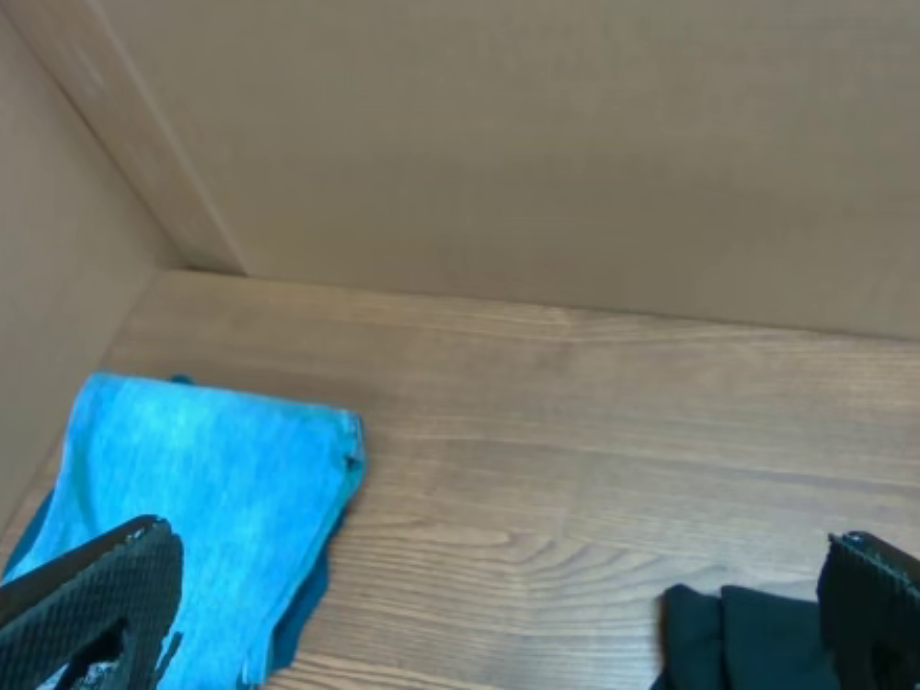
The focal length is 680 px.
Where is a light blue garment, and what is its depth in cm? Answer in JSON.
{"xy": [237, 463], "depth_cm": 55.5}
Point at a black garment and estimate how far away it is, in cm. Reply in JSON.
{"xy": [743, 634], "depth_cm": 52.3}
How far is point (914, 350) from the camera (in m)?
0.69
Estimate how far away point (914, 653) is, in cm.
7.6
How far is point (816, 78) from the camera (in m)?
0.48
